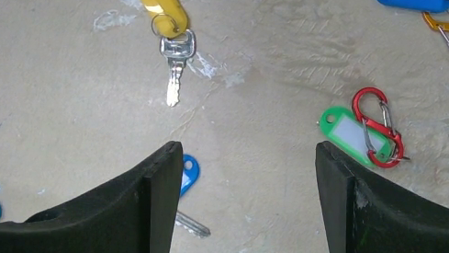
Prompt: Should a hand pushing the yellow-tagged key at x=168, y=16 toward the gripper rest on its left side, camera's view?
Response: yes

Prompt: If a visual-servo error is the red clip's pixel position minus the yellow-tagged key at x=168, y=16's, does the x part of that error point left or right?
Response: right

Prompt: Of two statements, 'the red clip is left of the centre' and 'the red clip is right of the centre', which is true, the first or the second?
Response: the second

